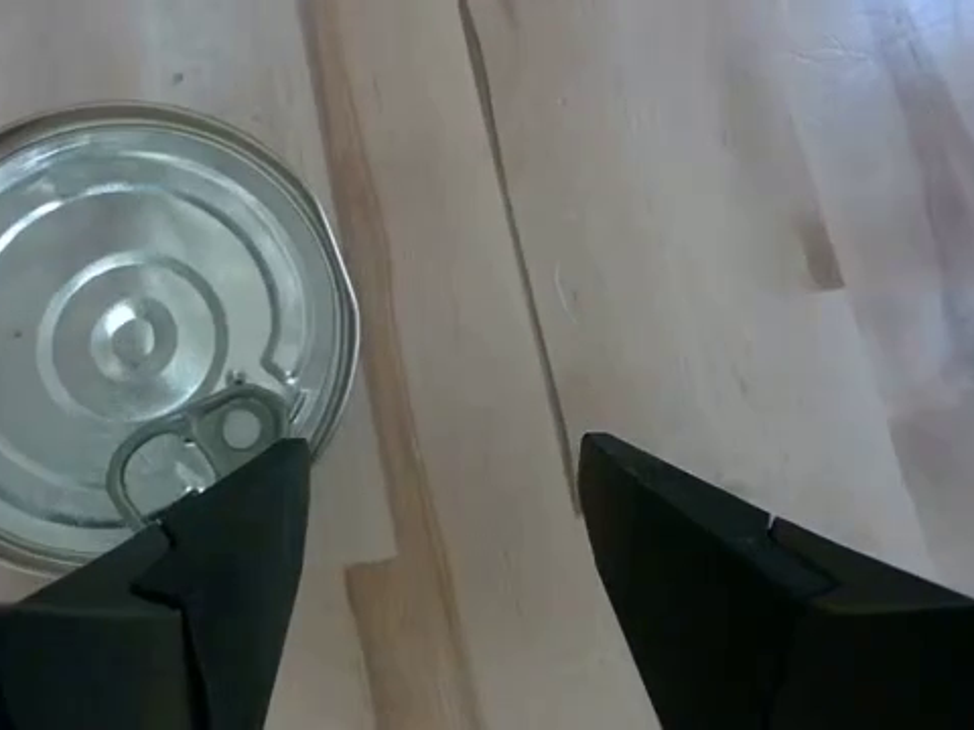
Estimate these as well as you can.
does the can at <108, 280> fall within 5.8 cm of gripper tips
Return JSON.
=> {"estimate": false}
